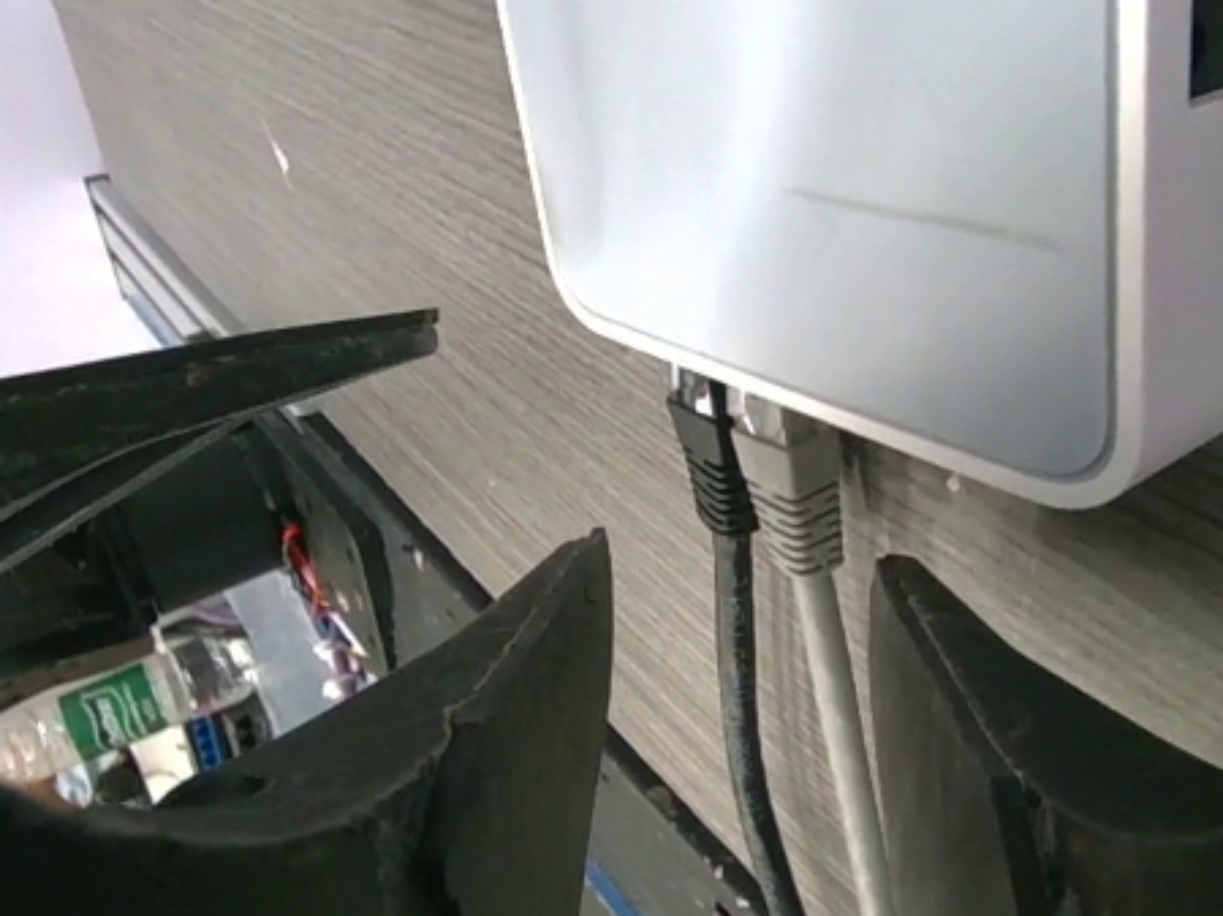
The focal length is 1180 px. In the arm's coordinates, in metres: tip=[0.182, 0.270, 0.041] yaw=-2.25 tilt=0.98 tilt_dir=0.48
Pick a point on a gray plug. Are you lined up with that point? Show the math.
Gray plug: pixel (794, 496)
Going straight down, the gripper lands at: (898, 496)
Error right in the image ≈ -0.007 m
Error up in the image ≈ 0.001 m
Image right, in the arm's axes = (cos(yaw), sin(yaw)) = (cos(-2.25), sin(-2.25)) = (-0.628, -0.778)
Image up, in the arm's axes = (-sin(yaw), cos(yaw)) = (0.778, -0.628)
Move = error right · image right + error up · image up = -0.007 · (-0.628, -0.778) + 0.001 · (0.778, -0.628) = (0.005, 0.005) m
New position = tip + move = (0.182, 0.270) + (0.005, 0.005) = (0.187, 0.275) m
Distance to move = √(0.005² + 0.005²) = 0.007 m
Lined up (within 0.02 m)? 0.007 < 0.02, so yes
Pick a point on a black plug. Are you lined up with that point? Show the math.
Black plug: pixel (707, 452)
Going straight down, the gripper lands at: (898, 496)
Error right in the image ≈ -0.026 m
Error up in the image ≈ -0.001 m
Image right, in the arm's axes = (cos(yaw), sin(yaw)) = (cos(-2.25), sin(-2.25)) = (-0.628, -0.778)
Image up, in the arm's axes = (-sin(yaw), cos(yaw)) = (0.778, -0.628)
Move = error right · image right + error up · image up = -0.026 · (-0.628, -0.778) + (-0.001) · (0.778, -0.628) = (0.016, 0.021) m
New position = tip + move = (0.182, 0.270) + (0.016, 0.021) = (0.198, 0.291) m
Distance to move = √(0.016² + 0.021²) = 0.026 m
Lined up (within 0.02 m)? 0.026 ≥ 0.02, so no
